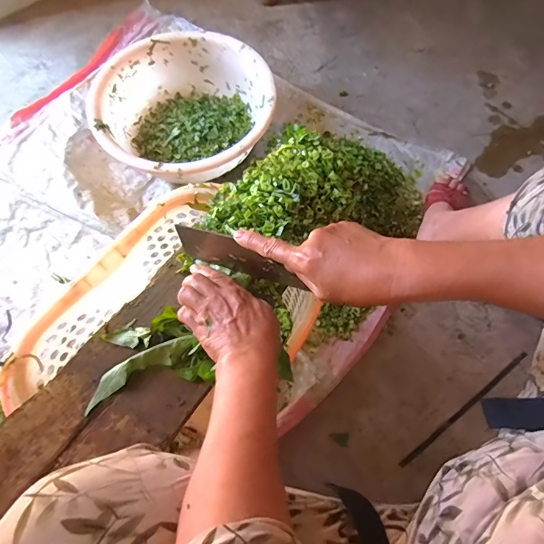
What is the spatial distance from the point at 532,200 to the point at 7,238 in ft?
2.978

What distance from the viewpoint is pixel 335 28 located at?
1.044m

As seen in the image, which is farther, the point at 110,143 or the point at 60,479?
the point at 110,143

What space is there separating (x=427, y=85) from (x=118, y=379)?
37.33 inches

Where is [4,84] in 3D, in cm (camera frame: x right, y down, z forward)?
(-64.6, -45.4, 98.8)

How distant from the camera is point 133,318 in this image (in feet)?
1.624

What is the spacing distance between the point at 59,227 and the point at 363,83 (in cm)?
76.1

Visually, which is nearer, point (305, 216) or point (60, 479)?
point (60, 479)

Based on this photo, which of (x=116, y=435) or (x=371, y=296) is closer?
(x=371, y=296)

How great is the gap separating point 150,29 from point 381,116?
61.4 centimetres

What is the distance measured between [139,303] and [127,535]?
27.7cm

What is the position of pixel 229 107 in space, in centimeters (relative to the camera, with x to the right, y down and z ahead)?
(-9.9, -38.2, 93.7)

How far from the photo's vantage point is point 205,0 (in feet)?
3.593

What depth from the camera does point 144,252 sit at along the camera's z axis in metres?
0.641

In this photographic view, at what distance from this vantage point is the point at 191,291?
1.501ft

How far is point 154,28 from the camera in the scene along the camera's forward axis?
1010 mm

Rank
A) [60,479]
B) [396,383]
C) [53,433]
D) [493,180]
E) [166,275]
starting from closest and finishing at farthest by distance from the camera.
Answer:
[60,479]
[53,433]
[166,275]
[396,383]
[493,180]

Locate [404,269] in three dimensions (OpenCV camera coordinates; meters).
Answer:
(0.112, -0.002, 0.342)

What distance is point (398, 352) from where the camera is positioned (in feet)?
2.437

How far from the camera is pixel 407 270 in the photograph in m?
0.341

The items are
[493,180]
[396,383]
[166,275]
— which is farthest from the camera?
[493,180]

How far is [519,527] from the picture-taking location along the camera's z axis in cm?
26.0

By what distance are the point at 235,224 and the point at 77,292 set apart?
241 mm
